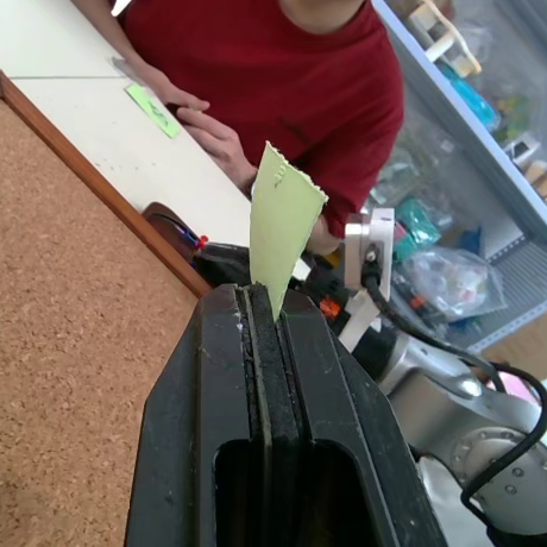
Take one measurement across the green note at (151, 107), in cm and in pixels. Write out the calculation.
Physical size ≈ 8.2 cm
Endpoints: (130, 86), (178, 134)
Size in the image = √((178 - 130)² + (134 - 86)²) = 68 px
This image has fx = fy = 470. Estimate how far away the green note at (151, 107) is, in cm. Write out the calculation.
Distance = focal length × physical size / size in the image = 470 × 8.2 / 68 = 56.7 cm
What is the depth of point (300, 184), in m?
0.087
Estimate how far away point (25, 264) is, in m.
0.209
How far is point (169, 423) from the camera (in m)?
0.062
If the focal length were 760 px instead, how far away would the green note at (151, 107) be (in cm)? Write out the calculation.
Distance = focal length × physical size / size in the image = 760 × 8.2 / 68 = 91.6 cm
